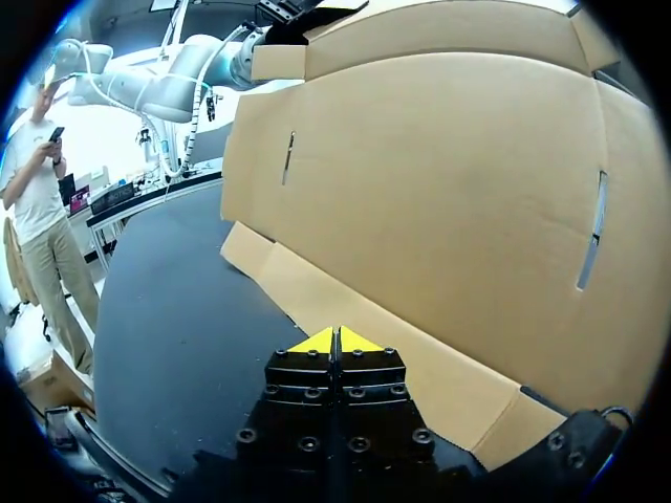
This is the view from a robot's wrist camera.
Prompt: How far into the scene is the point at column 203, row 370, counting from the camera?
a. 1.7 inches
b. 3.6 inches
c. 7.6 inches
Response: b

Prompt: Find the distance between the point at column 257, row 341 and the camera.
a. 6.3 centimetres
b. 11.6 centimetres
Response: b

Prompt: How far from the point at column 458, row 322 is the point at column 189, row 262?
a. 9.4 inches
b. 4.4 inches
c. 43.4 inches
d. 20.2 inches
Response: a

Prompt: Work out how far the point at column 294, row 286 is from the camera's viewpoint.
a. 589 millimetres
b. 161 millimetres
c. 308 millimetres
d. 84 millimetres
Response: b

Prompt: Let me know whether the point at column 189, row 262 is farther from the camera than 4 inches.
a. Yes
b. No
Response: a

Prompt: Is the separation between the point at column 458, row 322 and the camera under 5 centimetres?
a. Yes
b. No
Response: b

